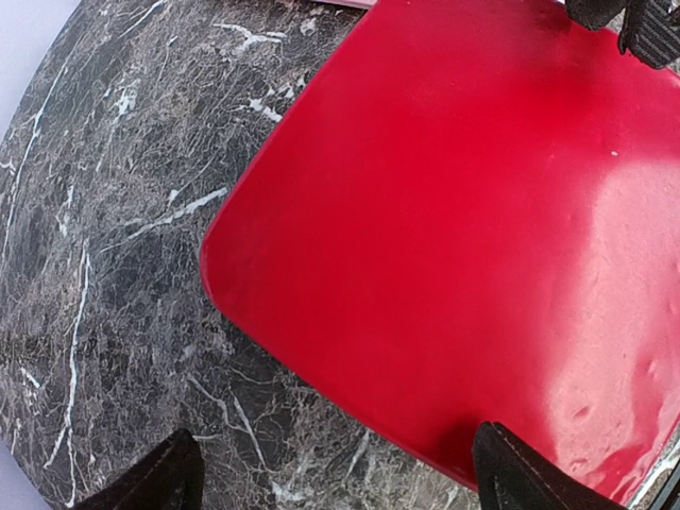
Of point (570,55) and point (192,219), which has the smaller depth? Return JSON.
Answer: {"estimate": "point (570,55)"}
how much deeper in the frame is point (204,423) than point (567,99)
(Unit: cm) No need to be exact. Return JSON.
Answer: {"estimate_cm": 9}
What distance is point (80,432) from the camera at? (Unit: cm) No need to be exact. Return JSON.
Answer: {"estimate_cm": 22}
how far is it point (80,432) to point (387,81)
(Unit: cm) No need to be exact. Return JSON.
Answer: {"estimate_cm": 32}
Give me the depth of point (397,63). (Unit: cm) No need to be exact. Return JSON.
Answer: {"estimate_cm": 12}
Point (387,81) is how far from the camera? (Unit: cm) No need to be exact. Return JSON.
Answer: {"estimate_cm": 12}
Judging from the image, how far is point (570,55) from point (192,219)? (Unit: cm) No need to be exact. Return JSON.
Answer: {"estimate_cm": 21}
